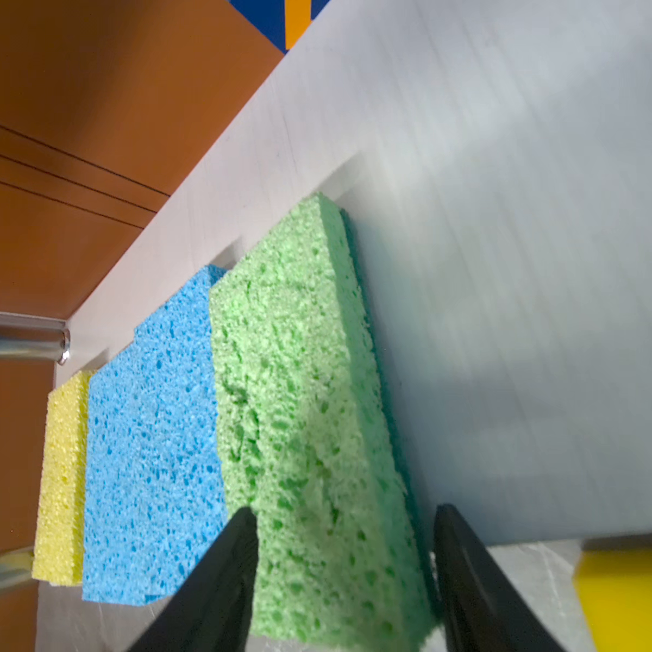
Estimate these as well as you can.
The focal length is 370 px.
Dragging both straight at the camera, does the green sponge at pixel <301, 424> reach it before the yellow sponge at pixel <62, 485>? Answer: yes
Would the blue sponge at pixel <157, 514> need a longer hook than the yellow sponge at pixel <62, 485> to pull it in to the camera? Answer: no
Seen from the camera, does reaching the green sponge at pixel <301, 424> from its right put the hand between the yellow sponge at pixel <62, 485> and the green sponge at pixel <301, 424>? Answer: no
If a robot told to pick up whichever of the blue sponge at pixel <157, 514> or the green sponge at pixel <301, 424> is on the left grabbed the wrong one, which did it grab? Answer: the green sponge
